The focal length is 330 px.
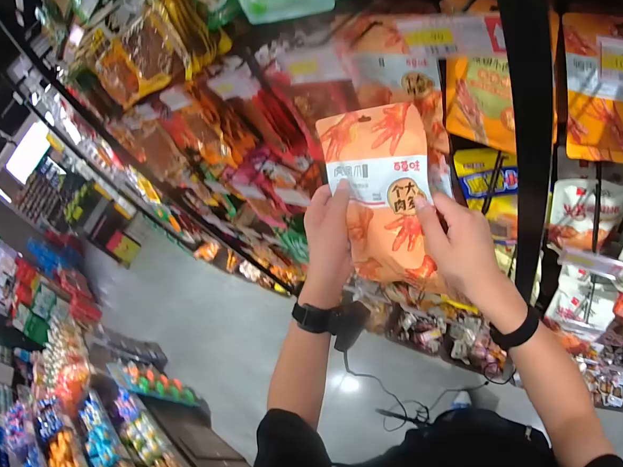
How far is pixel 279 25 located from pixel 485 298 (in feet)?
1.88

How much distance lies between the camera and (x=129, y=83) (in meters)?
0.74

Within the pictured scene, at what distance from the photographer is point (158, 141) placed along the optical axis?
0.98m

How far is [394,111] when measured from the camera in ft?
1.10

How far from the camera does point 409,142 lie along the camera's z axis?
0.34m

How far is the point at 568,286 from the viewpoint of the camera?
59.8 cm

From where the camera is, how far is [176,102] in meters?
0.55

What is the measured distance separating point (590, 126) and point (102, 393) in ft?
7.26

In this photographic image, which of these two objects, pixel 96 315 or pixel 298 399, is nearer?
pixel 298 399

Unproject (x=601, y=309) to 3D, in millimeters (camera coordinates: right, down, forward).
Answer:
(680, 182, 531)

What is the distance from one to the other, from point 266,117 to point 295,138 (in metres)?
0.08

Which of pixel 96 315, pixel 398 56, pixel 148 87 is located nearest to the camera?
pixel 398 56

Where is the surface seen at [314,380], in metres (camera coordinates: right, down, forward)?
(-0.002, 0.200, 0.416)

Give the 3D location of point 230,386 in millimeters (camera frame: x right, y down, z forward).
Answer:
(-551, 965, 1896)

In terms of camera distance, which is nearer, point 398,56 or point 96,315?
point 398,56

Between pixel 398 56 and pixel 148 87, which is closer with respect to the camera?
pixel 398 56

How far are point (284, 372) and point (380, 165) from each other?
294 millimetres

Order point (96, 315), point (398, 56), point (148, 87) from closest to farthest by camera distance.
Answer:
point (398, 56), point (148, 87), point (96, 315)

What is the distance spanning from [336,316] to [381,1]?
1.509 ft

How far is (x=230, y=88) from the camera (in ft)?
1.44

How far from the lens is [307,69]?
1.119 feet

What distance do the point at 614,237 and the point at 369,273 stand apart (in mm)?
573

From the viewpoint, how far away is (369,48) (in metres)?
0.43
